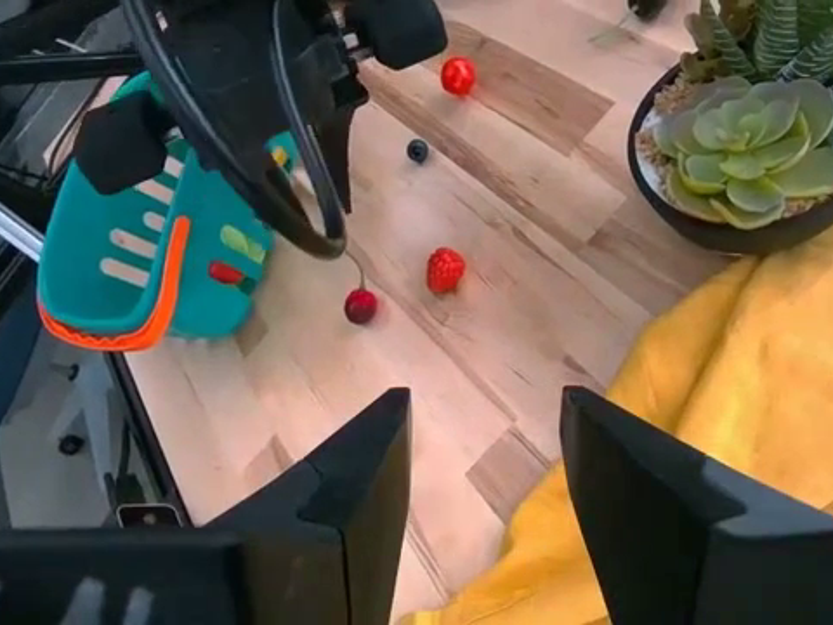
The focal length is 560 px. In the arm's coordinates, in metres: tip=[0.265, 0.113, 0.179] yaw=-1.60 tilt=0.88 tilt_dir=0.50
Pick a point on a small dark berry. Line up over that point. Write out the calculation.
Small dark berry: at (415, 150)
Going straight down, the gripper lands at: (676, 481)
Offset right in the picture ~ -0.141 m
Offset up in the picture ~ 0.232 m
Picture right, in the arm's axes = (cos(yaw), sin(yaw)) = (cos(-1.60), sin(-1.60)) = (-0.029, -1.000)
Picture up, in the arm's axes = (-sin(yaw), cos(yaw)) = (1.000, -0.029)
Move = offset right * picture right + offset up * picture up = -0.141 * (-0.029, -1.000) + 0.232 * (1.000, -0.029) = (0.236, 0.134) m
Goal = tip + move = (0.265, 0.113) + (0.236, 0.134) = (0.501, 0.247) m
Distance to move = sqrt(0.236**2 + 0.134**2) = 0.271 m
Lined up before the move (within 0.02 m)? 0.271 >= 0.02, so no
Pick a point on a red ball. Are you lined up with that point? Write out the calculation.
Red ball: at (459, 75)
Going straight down, the gripper lands at: (676, 481)
Offset right in the picture ~ -0.099 m
Offset up in the picture ~ 0.272 m
Picture right, in the arm's axes = (cos(yaw), sin(yaw)) = (cos(-1.60), sin(-1.60)) = (-0.029, -1.000)
Picture up, in the arm's axes = (-sin(yaw), cos(yaw)) = (1.000, -0.029)
Move = offset right * picture right + offset up * picture up = -0.099 * (-0.029, -1.000) + 0.272 * (1.000, -0.029) = (0.275, 0.091) m
Goal = tip + move = (0.265, 0.113) + (0.275, 0.091) = (0.540, 0.204) m
Distance to move = sqrt(0.275**2 + 0.091**2) = 0.290 m
Lined up (within 0.02 m)? 0.290 >= 0.02, so no
